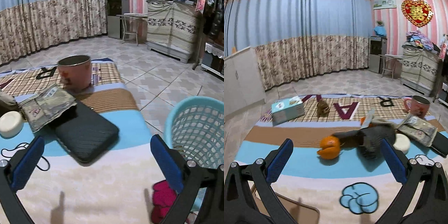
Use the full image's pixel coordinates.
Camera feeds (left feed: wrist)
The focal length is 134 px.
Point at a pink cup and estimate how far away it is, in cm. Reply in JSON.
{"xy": [75, 73], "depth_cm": 27.2}
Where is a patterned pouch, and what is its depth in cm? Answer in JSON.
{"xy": [48, 107], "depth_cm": 22.7}
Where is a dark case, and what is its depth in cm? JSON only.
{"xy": [87, 139], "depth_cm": 18.8}
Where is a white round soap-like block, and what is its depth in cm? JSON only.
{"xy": [10, 124], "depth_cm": 21.3}
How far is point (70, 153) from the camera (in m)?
0.185
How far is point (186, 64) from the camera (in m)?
1.554
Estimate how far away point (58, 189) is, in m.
0.138
